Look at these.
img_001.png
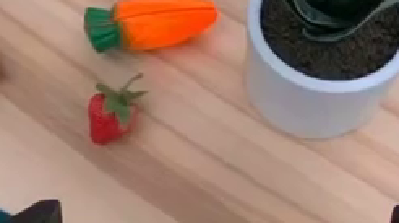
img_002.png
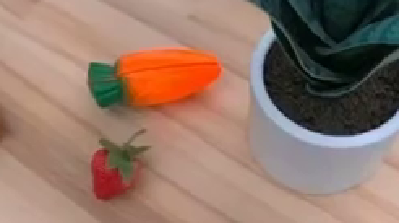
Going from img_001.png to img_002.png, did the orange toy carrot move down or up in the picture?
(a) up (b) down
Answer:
b
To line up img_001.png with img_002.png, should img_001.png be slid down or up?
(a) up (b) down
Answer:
b
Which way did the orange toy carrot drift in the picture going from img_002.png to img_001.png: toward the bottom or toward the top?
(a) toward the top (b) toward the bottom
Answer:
a
